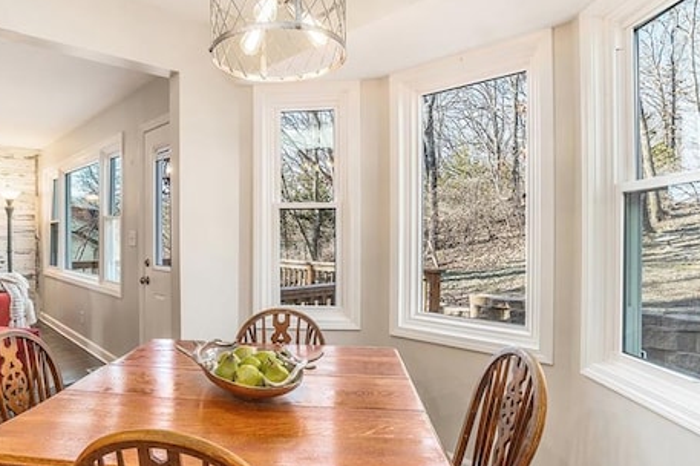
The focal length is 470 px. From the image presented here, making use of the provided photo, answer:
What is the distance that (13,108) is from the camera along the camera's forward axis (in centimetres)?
443

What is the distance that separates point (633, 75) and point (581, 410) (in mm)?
1402

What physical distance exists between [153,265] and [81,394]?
245 centimetres

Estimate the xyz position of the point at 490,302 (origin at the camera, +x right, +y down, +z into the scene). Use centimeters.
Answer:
(73, 37, 255)

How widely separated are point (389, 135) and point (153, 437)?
232 cm

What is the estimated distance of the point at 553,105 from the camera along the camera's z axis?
2.27 metres

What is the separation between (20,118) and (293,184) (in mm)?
3880

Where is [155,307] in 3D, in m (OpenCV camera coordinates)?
(-1.60, 0.61, 3.65)

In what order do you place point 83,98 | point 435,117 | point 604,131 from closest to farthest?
point 604,131 → point 435,117 → point 83,98

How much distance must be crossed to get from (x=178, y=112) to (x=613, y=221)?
7.54ft

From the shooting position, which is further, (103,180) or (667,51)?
(103,180)

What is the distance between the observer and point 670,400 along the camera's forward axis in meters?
1.67

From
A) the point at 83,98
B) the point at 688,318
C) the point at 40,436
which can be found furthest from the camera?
the point at 83,98

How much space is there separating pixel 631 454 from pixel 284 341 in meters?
1.49

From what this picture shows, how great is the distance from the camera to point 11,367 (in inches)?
58.3

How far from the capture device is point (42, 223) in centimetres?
628

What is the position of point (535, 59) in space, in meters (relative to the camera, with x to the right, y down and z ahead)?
(0.86, -0.82, 2.35)

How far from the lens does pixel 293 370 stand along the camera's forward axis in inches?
57.0

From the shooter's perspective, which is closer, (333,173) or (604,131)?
(604,131)

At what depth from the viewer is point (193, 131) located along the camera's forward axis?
274 cm

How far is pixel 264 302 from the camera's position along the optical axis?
291 cm

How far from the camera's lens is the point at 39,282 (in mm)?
6408

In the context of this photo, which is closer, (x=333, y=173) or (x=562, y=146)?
(x=562, y=146)
